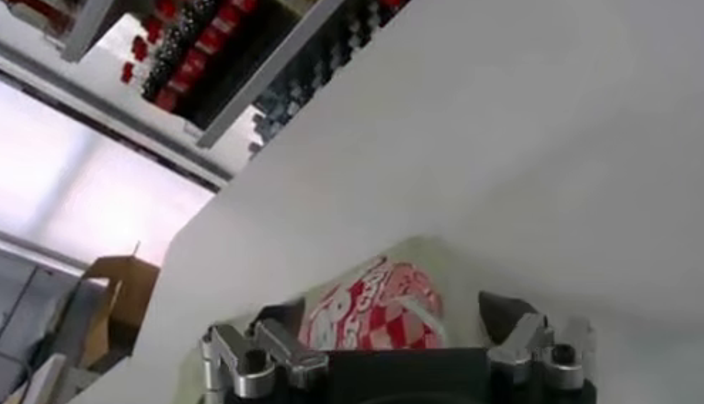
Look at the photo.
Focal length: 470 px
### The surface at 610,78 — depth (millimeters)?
235 millimeters

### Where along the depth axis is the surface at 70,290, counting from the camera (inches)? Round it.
106 inches

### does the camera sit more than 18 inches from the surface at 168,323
yes

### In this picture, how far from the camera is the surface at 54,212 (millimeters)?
2464 millimeters

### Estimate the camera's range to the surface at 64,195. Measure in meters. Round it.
2.38 meters

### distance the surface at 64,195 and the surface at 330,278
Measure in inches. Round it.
96 inches

